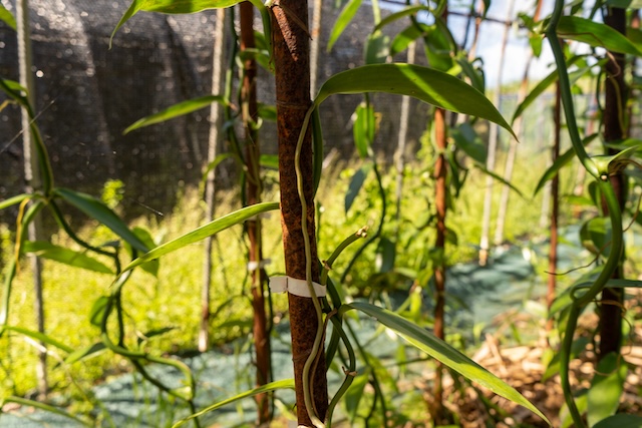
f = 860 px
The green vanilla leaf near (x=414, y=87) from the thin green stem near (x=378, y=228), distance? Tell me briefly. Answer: roughly 591 millimeters
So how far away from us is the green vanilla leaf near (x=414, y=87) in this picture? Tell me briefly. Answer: Depth: 779 millimeters.
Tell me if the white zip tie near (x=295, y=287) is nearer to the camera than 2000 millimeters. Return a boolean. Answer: True
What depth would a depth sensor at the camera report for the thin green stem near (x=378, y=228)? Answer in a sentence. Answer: I'd estimate 1354 millimeters.
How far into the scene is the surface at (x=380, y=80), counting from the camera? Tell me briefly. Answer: 783 millimeters, roughly.
